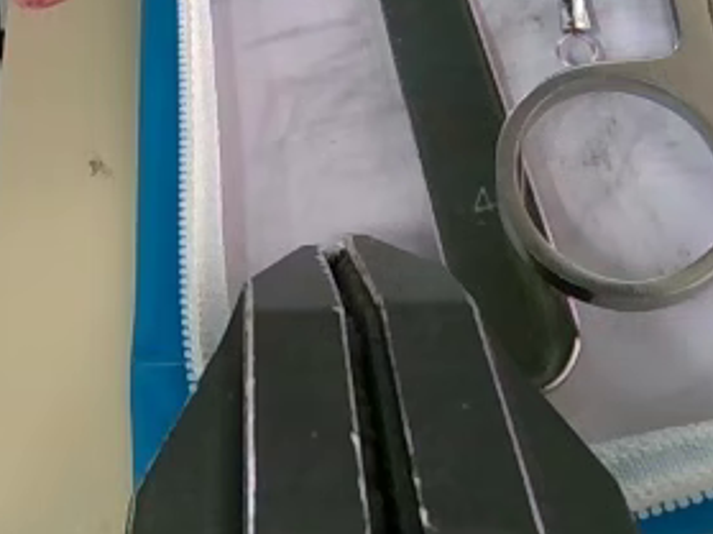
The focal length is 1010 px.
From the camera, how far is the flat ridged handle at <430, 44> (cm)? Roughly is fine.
12 cm
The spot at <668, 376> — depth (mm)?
96 mm
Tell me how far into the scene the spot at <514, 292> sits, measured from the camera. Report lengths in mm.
101 mm
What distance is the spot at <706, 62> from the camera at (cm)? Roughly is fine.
11 cm
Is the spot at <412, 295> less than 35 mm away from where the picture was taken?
No
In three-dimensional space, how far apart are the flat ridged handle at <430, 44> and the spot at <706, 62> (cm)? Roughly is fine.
3 cm
